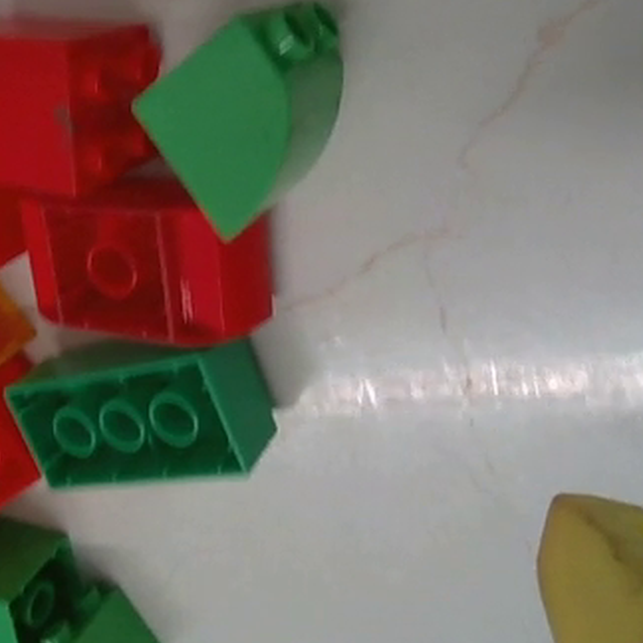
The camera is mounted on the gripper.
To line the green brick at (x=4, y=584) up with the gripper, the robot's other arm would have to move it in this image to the right.
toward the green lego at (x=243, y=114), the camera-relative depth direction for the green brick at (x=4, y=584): closer
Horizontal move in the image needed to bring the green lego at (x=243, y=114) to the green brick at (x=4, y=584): left.
